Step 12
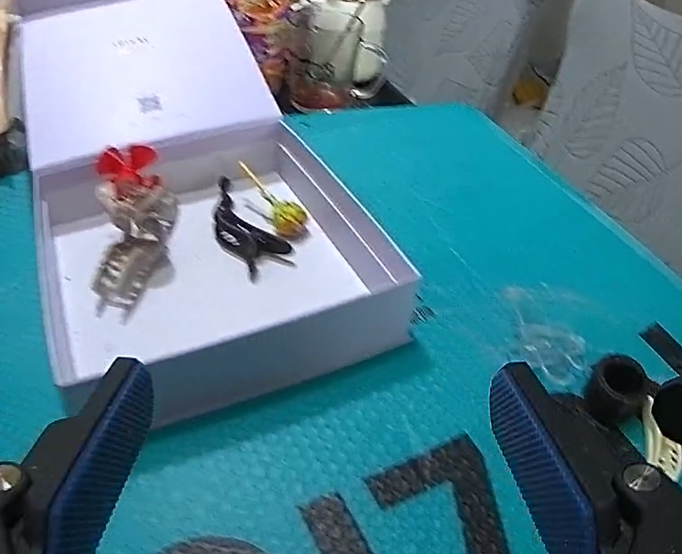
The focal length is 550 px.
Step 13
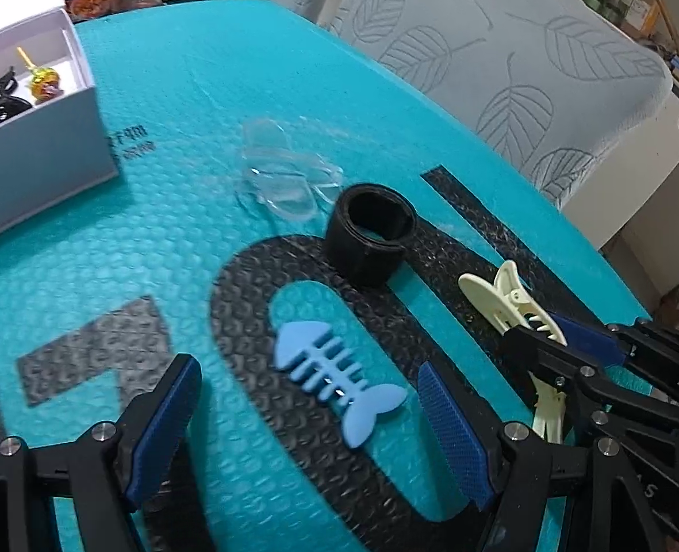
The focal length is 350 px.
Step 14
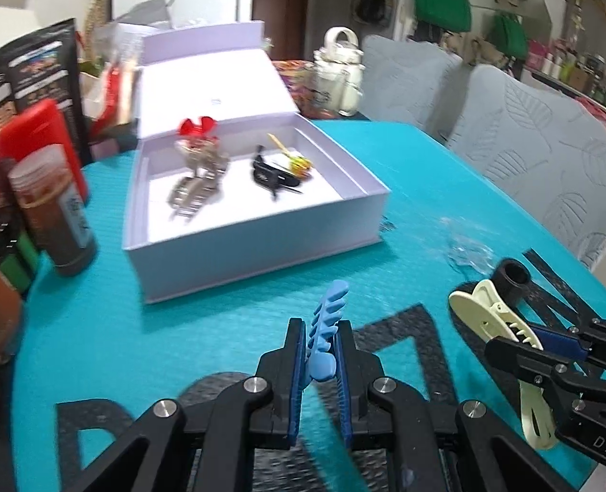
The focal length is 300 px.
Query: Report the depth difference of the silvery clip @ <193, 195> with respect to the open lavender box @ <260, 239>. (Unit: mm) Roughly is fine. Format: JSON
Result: {"value_mm": 70}
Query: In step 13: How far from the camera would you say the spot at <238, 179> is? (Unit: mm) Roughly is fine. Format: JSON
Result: {"value_mm": 180}
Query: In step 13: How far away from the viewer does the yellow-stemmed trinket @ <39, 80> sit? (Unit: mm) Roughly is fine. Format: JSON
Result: {"value_mm": 159}
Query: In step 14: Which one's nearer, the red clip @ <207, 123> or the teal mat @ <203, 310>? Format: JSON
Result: {"value": "teal mat"}
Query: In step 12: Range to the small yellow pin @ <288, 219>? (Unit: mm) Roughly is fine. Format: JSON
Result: {"value_mm": 422}
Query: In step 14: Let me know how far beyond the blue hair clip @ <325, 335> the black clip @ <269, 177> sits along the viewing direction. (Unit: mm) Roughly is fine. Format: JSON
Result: {"value_mm": 216}
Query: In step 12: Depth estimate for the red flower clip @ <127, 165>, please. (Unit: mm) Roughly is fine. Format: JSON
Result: {"value_mm": 385}
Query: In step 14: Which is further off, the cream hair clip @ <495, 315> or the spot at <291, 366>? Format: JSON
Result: {"value": "cream hair clip @ <495, 315>"}
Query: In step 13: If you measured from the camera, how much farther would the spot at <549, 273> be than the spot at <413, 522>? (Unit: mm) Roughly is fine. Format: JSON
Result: {"value_mm": 89}
